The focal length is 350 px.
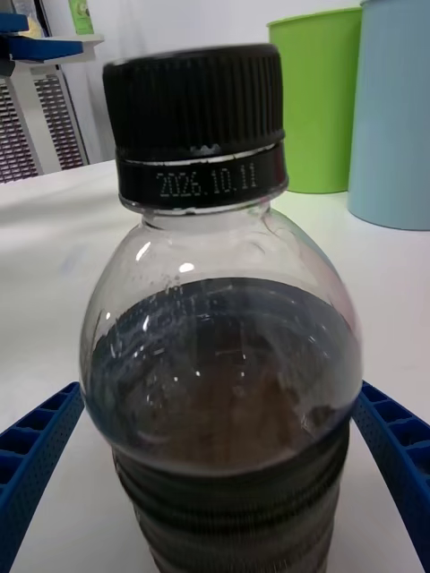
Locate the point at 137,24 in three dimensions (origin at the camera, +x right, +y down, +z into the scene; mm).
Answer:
(-261, -937, 1230)

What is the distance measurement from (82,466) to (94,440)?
1.6 centimetres

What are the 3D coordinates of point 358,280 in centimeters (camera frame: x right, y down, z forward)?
(13.7, -0.8, 32.6)

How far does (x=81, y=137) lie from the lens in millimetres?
3025

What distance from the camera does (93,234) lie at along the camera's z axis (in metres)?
0.492

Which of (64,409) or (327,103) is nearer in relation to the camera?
(64,409)

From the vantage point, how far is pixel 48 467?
4.28 inches

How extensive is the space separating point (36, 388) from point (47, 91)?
3250 millimetres

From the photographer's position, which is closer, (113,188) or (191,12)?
(113,188)

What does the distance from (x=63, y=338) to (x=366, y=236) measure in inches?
13.20

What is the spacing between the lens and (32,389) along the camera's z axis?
0.824 ft

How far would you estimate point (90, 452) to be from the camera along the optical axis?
0.203 m

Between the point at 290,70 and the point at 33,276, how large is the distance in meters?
0.417

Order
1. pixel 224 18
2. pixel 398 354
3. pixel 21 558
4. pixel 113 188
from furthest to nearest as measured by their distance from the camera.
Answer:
pixel 224 18 → pixel 113 188 → pixel 398 354 → pixel 21 558

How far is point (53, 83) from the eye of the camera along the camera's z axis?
2.773 m

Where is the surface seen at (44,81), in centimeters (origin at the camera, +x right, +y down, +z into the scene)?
(-131.7, -164.6, 274.6)

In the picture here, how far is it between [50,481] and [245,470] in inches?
6.31

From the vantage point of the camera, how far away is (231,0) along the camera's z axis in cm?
76.0

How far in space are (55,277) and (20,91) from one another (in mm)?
1338

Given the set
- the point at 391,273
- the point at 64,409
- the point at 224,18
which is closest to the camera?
the point at 64,409

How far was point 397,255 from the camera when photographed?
35.7cm

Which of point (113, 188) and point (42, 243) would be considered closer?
point (42, 243)

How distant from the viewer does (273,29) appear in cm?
45.5
